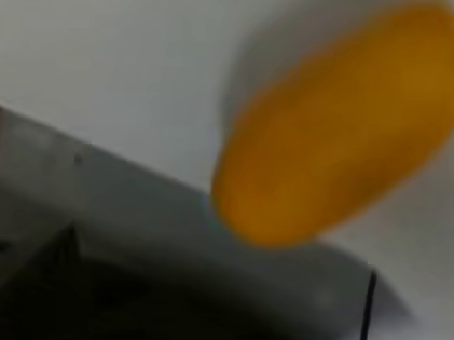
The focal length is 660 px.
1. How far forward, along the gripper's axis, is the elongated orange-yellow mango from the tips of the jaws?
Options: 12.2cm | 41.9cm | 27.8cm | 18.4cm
12.2cm
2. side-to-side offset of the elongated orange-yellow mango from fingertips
1.2cm to the right
